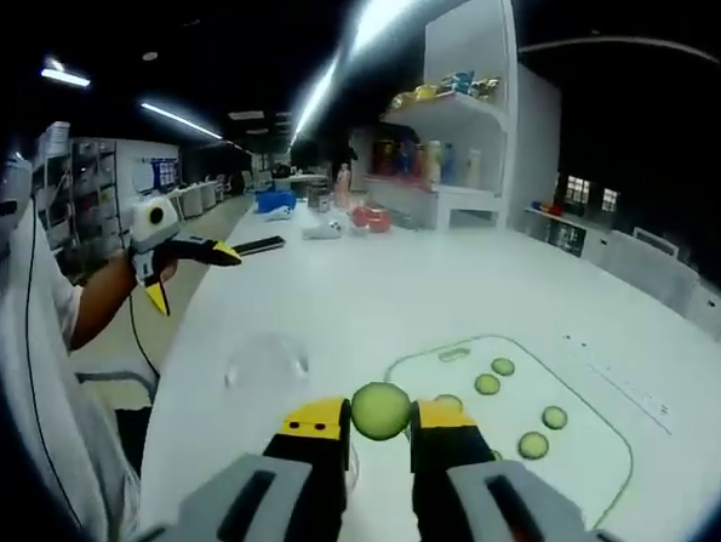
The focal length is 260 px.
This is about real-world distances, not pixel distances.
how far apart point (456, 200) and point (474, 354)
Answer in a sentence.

The segment joining point (456, 200) and point (474, 354) has a length of 71.5 cm.

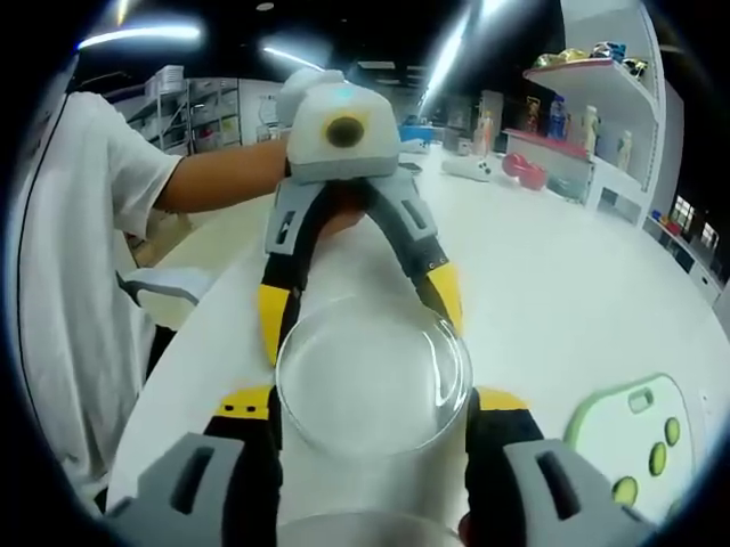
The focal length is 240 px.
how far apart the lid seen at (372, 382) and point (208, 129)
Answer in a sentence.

The segment joining the lid seen at (372, 382) and point (208, 129) has a length of 526.3 cm.

